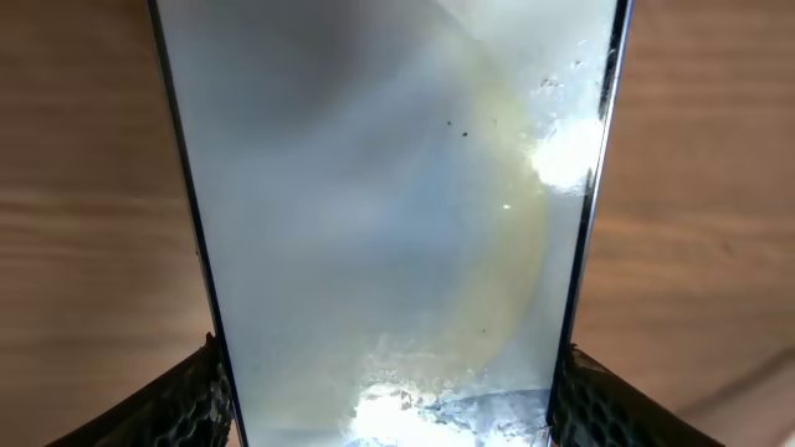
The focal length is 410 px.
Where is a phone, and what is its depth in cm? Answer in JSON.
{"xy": [390, 122], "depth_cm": 7.1}
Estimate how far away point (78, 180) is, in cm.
13.7
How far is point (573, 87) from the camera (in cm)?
6.9
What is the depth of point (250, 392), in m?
0.090
